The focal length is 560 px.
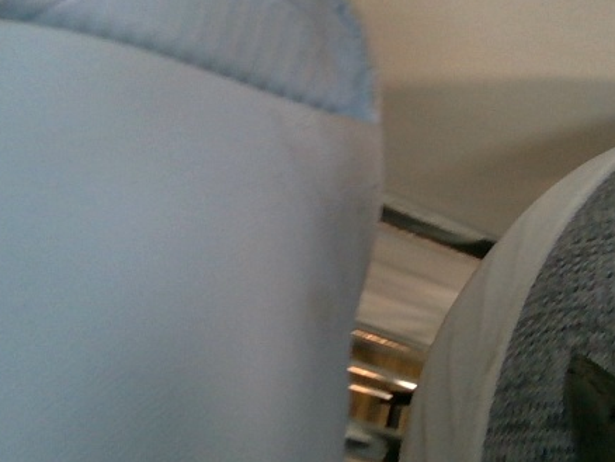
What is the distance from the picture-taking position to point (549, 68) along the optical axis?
0.16 m

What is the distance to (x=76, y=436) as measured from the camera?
0.07m

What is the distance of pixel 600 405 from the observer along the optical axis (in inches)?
3.36

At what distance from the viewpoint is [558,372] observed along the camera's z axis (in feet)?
0.36

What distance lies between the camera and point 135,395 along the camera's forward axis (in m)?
0.07

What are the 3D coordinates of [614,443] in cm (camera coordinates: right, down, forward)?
(4.7, 3.2, 8.1)

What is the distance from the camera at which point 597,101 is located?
0.534 feet

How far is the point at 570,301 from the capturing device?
0.12 m

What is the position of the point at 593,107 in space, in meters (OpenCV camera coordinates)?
(0.087, -0.038, 0.165)

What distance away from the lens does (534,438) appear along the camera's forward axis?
0.343 ft

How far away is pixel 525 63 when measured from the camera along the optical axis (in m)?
0.16
